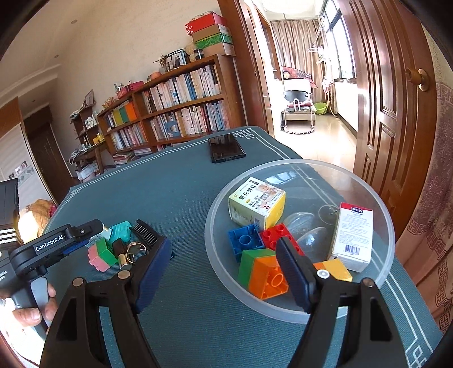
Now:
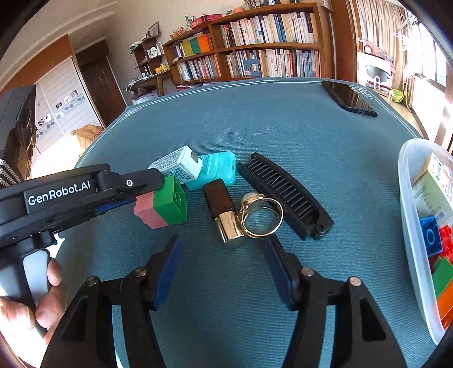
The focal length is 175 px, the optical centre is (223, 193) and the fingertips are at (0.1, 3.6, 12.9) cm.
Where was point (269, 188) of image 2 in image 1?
[141, 238]
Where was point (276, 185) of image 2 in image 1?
[145, 236]
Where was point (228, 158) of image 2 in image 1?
[125, 225]
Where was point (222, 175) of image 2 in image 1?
[121, 235]
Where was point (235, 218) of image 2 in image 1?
[124, 256]
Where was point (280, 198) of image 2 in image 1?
[146, 242]
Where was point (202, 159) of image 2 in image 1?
[112, 228]
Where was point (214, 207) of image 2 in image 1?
[116, 253]
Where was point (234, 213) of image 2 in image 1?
[124, 254]
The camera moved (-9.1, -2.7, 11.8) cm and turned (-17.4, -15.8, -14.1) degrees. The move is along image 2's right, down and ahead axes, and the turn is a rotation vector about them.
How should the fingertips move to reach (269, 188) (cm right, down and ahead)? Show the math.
Match in image 1: (141, 238)
Lens distortion: too large to triangulate
Estimated depth: about 13.8 cm
Right of the camera = (x - centre x) * depth / focal length = (269 - 223) * 13.8 / 175 = 3.6 cm
Down from the camera = (y - centre y) * depth / focal length = (188 - 193) * 13.8 / 175 = -0.4 cm
Offset = (right, down, depth) - fingertips = (3.6, -0.4, 13.8) - (0.1, 3.6, 12.9) = (3.5, -4.0, 0.9) cm
Between the fingers? no
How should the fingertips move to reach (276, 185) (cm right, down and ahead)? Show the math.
Match in image 1: (145, 236)
Lens distortion: too large to triangulate
Estimated depth: about 13.8 cm
Right of the camera = (x - centre x) * depth / focal length = (276 - 223) * 13.8 / 175 = 4.2 cm
Down from the camera = (y - centre y) * depth / focal length = (185 - 193) * 13.8 / 175 = -0.6 cm
Offset = (right, down, depth) - fingertips = (4.2, -0.6, 13.8) - (0.1, 3.6, 12.9) = (4.1, -4.2, 0.9) cm
Between the fingers? no
